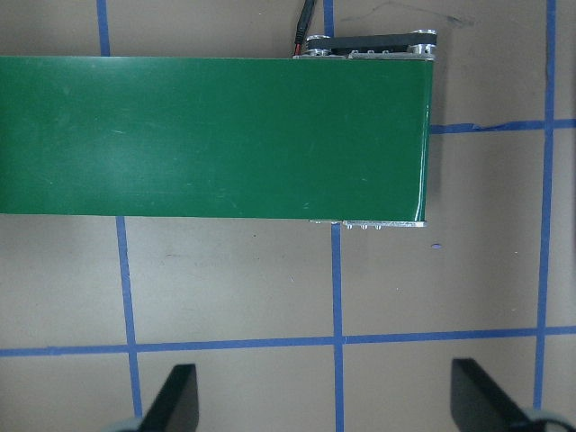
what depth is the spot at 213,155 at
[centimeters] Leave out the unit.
39.3
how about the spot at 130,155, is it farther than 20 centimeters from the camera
yes
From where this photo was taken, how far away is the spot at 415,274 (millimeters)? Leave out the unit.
480
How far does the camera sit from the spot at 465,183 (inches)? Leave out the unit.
18.3
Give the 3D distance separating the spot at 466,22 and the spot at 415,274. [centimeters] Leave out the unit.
28.0
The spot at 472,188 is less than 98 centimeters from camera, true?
yes
